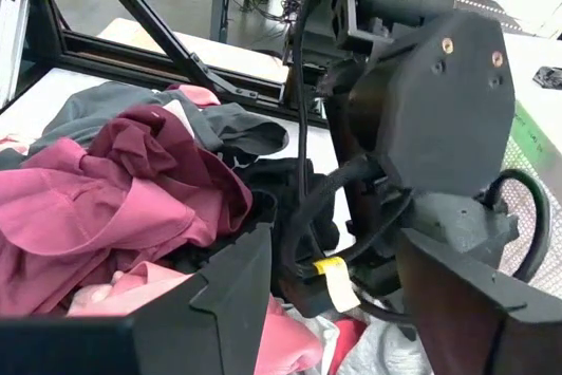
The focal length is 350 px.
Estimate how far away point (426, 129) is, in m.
0.136
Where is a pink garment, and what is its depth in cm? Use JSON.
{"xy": [85, 214], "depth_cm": 24.0}
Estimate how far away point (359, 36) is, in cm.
16.6
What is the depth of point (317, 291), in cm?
20.7
